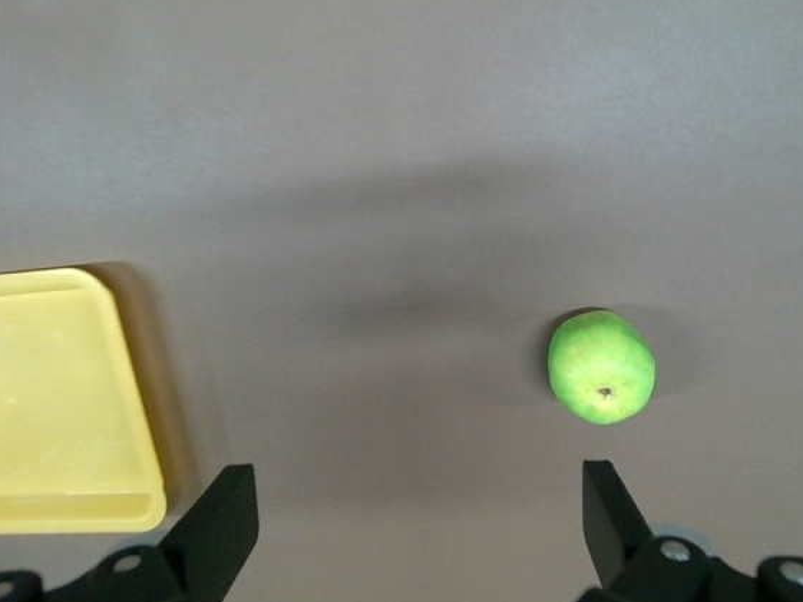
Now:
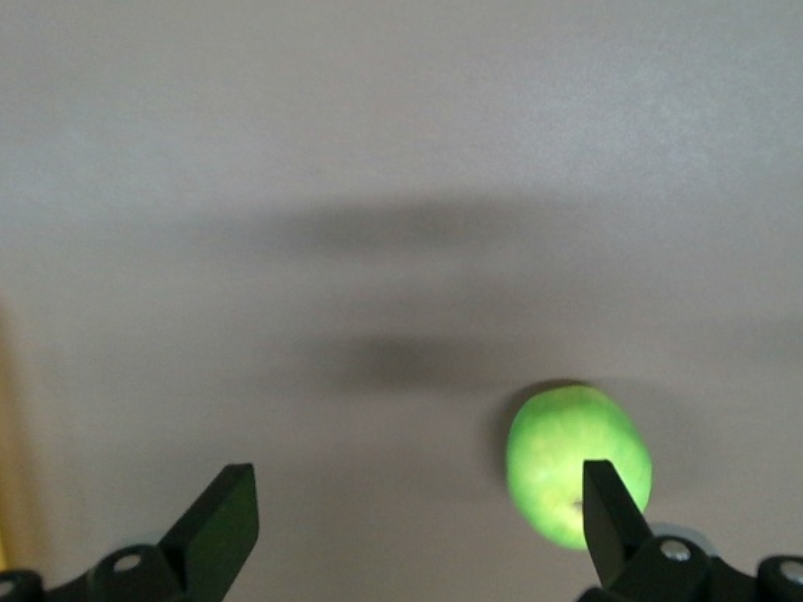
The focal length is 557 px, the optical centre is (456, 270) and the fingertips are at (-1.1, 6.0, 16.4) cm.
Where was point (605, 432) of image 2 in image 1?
[620, 339]
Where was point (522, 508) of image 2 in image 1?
[563, 396]
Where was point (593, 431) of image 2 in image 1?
[612, 339]
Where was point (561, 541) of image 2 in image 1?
[592, 417]
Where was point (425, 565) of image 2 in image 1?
[490, 454]
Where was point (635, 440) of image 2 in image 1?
[643, 346]
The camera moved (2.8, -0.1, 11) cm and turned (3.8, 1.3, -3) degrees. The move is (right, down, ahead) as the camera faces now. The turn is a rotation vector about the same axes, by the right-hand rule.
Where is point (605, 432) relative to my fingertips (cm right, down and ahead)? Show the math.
Same point in image 1: (620, 339)
Lens distortion: small
Without the rotation = (620, 339) rotated by (-3.8, -1.3, 3) degrees = (603, 385)
Disparity in y = 385 - 432 = -47 px
Pixels from centre = 385 - 270 = 115 px
Depth = (focal length · move down - pixels from centre · move ahead) / disparity = (557 · (-0.1) - 115 · 11) / (-47) = (-55.7 - 1265) / (-47) = -1320.7 / (-47) = 28.1 cm
Right of the camera = (x - centre x) · depth / focal length = (605 - 456) · 28.1 / 557 = 7.5 cm
Down from the camera = (y - centre y) · depth / focal length = (432 - 270) · 28.1 / 557 = 8.2 cm
From the fingertips = (right, down, depth) - fingertips = (7.5, 8.2, 28.1) - (-1.1, 6.0, 16.4) = (8.6, 2.2, 11.7) cm
Would the fingertips close on that exact spot? no
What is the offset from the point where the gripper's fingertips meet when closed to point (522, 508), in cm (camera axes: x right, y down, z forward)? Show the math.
Same point in image 1: (563, 396)
Lens distortion: small
Without the rotation = (563, 396) rotated by (-3.8, -1.3, 3) degrees = (544, 440)
Disparity in y = 440 - 508 = -68 px
Pixels from centre = 440 - 270 = 170 px
Depth = (focal length · move down - pixels from centre · move ahead) / disparity = (557 · (-0.1) - 170 · 11) / (-68) = (-55.7 - 1870) / (-68) = -1925.7 / (-68) = 28.3 cm
Right of the camera = (x - centre x) · depth / focal length = (522 - 456) · 28.3 / 557 = 3.4 cm
Down from the camera = (y - centre y) · depth / focal length = (508 - 270) · 28.3 / 557 = 12.1 cm
From the fingertips = (right, down, depth) - fingertips = (3.4, 12.1, 28.3) - (-1.1, 6.0, 16.4) = (4.5, 6.1, 11.9) cm
Would the fingertips close on that exact spot? no
